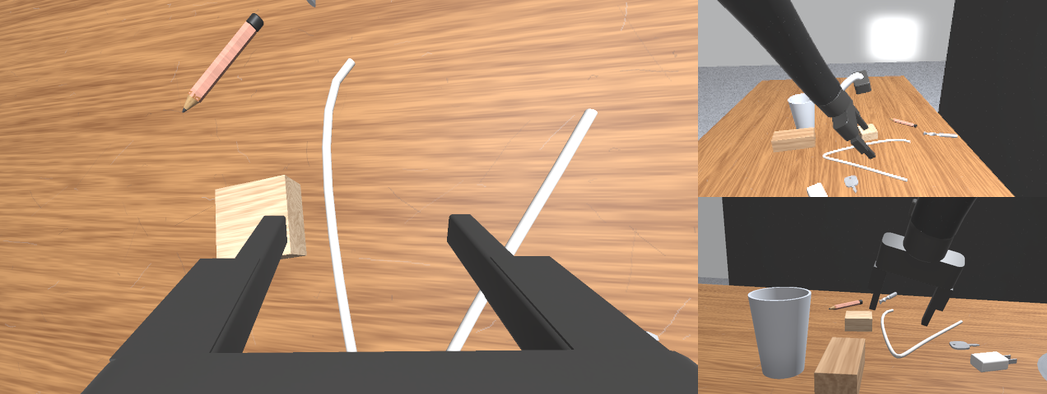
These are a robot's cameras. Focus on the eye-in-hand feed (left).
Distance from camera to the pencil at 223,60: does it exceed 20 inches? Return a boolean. False
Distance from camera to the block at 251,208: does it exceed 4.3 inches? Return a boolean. True
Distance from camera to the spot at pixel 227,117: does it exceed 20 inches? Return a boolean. False
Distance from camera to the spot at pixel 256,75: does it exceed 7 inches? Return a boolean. True
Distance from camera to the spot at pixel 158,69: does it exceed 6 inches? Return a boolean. True
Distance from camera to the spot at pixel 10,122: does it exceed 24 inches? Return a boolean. False
